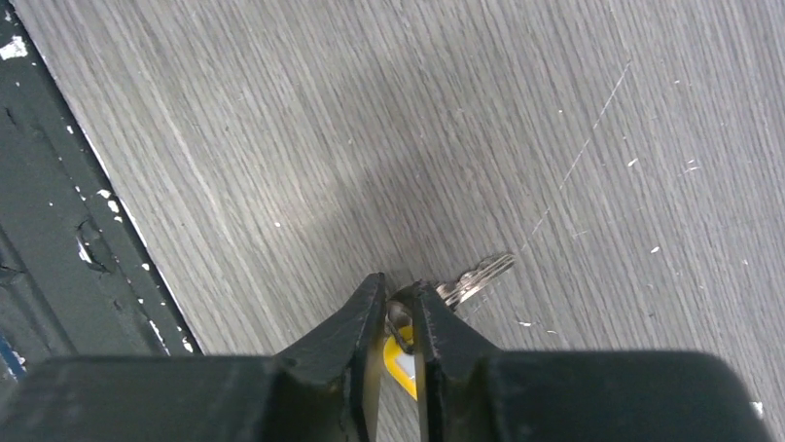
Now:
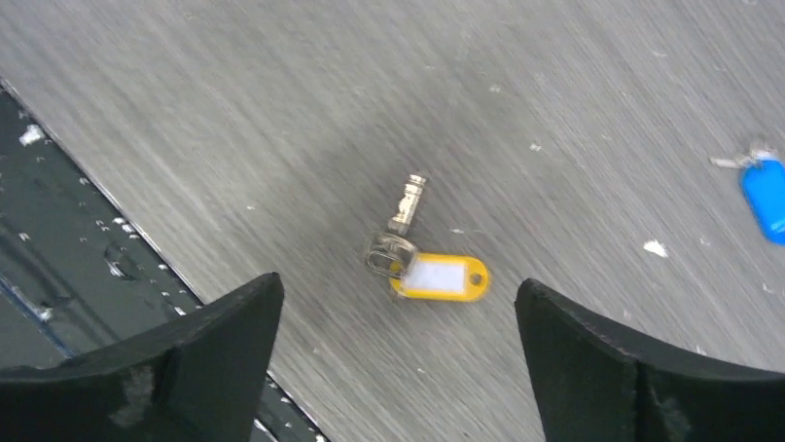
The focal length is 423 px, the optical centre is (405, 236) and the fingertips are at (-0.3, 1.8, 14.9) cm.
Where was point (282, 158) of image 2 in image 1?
[337, 173]
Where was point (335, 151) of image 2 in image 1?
[406, 182]
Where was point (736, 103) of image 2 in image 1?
out of view
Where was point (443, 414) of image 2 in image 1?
out of view
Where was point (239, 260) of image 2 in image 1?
[246, 285]
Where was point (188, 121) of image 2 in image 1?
[229, 90]
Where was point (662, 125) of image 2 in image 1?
out of view
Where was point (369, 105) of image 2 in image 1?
[465, 139]
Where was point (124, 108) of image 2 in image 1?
[147, 48]
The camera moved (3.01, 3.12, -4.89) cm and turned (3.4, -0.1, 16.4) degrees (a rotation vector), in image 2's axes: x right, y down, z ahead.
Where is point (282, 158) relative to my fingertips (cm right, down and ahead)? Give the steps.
In image 1: (337, 173)
Lens distortion: small
Without the rotation = (337, 173) rotated by (-3.4, 0.1, -16.4) degrees = (327, 220)
Shift in y = 220 - 158 = 62 px
Pixels from centre = 220 - 236 = -16 px
Depth = (focal length * move down - pixels from centre * move ahead) / shift = (423 * 3.12 - (-16) * (-4.89)) / 62 = (1319.76 - 78.24) / 62 = 1241.52 / 62 = 20.0 cm
Right of the camera = (x - centre x) * depth / focal length = (282 - 405) * 20.0 / 423 = -5.8 cm
Down from the camera = (y - centre y) * depth / focal length = (158 - 236) * 20.0 / 423 = -3.7 cm
Offset = (right, down, depth) - fingertips = (-5.8, -3.7, 20.0) - (-0.3, 1.8, 14.9) = (-5.5, -5.5, 5.1) cm
If I closed now, would that point be between the fingertips? no
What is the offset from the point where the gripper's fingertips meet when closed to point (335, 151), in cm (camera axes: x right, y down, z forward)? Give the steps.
In image 1: (406, 182)
Lens distortion: small
Without the rotation = (406, 182) rotated by (-3.4, 0.1, -16.4) degrees = (395, 209)
Shift in x = 395 - 335 = 60 px
Pixels from centre = 395 - 405 = -10 px
Depth = (focal length * move right - pixels from centre * move ahead) / shift = (423 * 3.01 - (-10) * (-4.89)) / 60 = (1273.23 - 48.9) / 60 = 1224.33 / 60 = 20.4 cm
Right of the camera = (x - centre x) * depth / focal length = (335 - 405) * 20.4 / 423 = -3.4 cm
Down from the camera = (y - centre y) * depth / focal length = (151 - 236) * 20.4 / 423 = -4.1 cm
Offset = (right, down, depth) - fingertips = (-3.4, -4.1, 20.4) - (-0.3, 1.8, 14.9) = (-3.1, -5.9, 5.5) cm
If I closed now, would that point be between the fingertips? no
